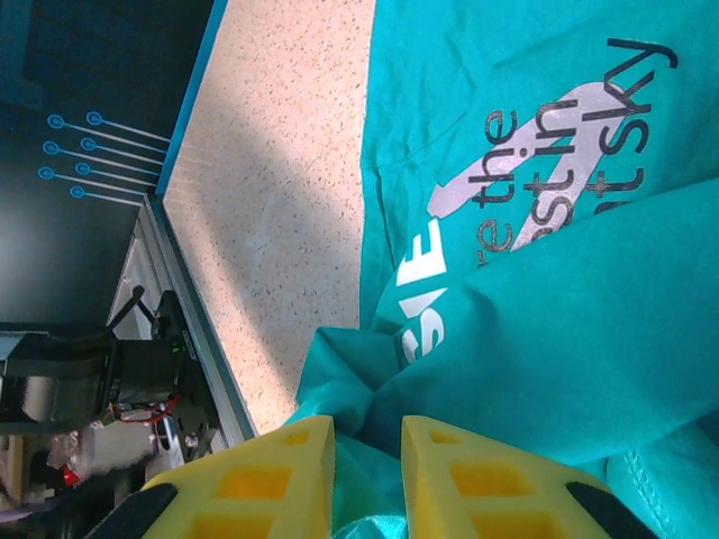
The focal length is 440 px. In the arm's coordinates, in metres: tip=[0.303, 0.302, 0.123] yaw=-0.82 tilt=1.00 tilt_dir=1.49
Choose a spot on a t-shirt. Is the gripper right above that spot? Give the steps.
T-shirt: pixel (562, 338)
Where the gripper would land: (516, 414)
Error right in the picture ≈ 0.015 m
Error up in the picture ≈ 0.022 m
Picture right, in the arm's axes = (cos(yaw), sin(yaw)) = (cos(-0.82), sin(-0.82)) = (0.682, -0.731)
Picture up, in the arm's axes = (-sin(yaw), cos(yaw)) = (0.731, 0.682)
Move = error right * picture right + error up * picture up = 0.015 * (0.682, -0.731) + 0.022 * (0.731, 0.682) = (0.026, 0.004) m
New position = tip + move = (0.303, 0.302) + (0.026, 0.004) = (0.329, 0.306) m
Distance to move = sqrt(0.026^2 + 0.004^2) = 0.026 m
Lined up (within 0.02 m)? 0.026 >= 0.02, so no
